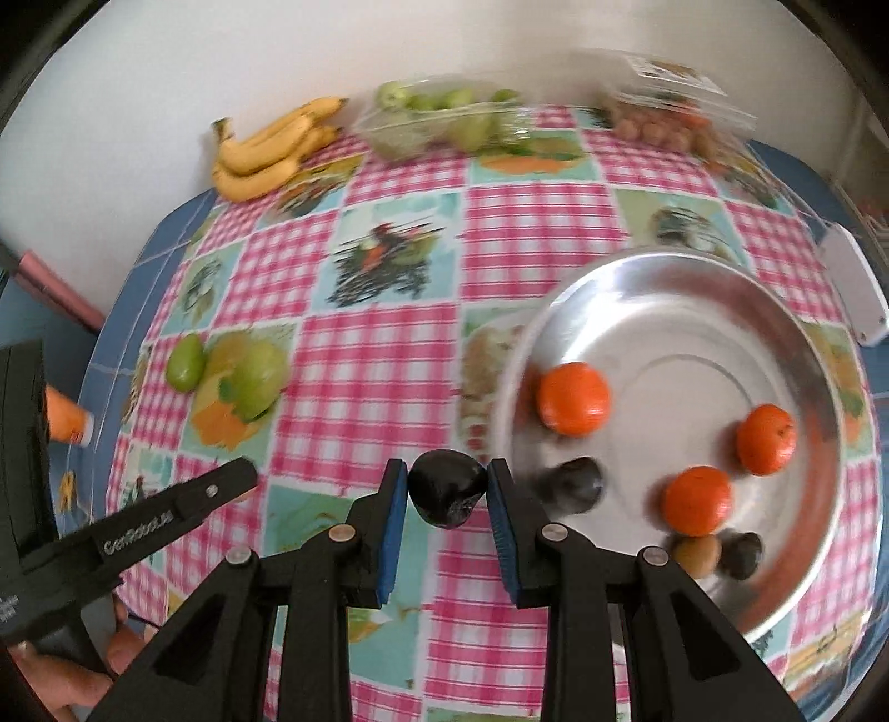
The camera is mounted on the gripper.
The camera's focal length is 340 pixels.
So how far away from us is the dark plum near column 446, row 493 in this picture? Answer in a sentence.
The dark plum near column 446, row 493 appears at a camera distance of 11 cm.
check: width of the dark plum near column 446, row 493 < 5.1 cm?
Yes
